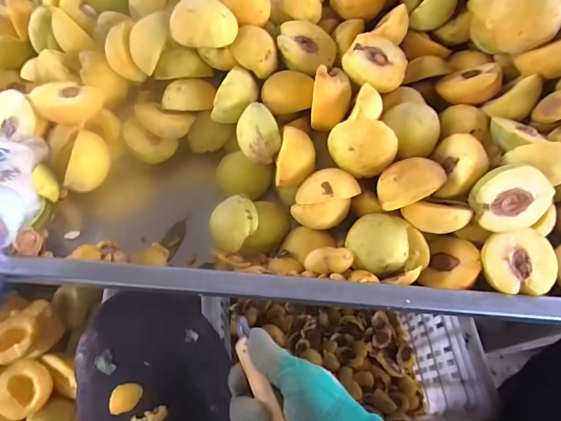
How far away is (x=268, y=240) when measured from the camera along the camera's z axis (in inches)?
16.07

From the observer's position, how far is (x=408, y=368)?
68.8 centimetres

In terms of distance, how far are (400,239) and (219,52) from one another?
11.03 inches

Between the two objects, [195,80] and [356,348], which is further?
[356,348]

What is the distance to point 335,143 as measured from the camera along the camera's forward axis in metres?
0.39

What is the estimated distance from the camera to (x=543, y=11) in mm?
392

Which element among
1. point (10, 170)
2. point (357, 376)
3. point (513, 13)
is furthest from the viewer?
point (357, 376)

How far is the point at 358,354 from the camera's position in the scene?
27.37 inches

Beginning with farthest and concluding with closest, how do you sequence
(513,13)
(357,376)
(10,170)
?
(357,376) > (513,13) > (10,170)

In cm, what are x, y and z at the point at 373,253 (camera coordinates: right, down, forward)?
(9.0, 4.1, 37.8)

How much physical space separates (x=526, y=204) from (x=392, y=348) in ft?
1.41

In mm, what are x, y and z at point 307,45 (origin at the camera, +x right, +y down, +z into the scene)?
(31, -193, 455)

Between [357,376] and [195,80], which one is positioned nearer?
[195,80]

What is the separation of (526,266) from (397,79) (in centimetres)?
22.5

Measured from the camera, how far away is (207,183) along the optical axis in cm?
50.1

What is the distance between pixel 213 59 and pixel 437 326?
497 millimetres

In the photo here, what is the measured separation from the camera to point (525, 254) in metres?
0.36

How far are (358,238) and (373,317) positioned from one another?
39.1 centimetres

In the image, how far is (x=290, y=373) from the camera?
11.41 inches

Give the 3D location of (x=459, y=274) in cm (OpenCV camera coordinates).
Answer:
(17.2, 6.2, 37.4)

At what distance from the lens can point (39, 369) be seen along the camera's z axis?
50.4 centimetres

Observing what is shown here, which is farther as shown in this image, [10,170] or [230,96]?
[230,96]

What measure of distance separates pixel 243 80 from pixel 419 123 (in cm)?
19.0
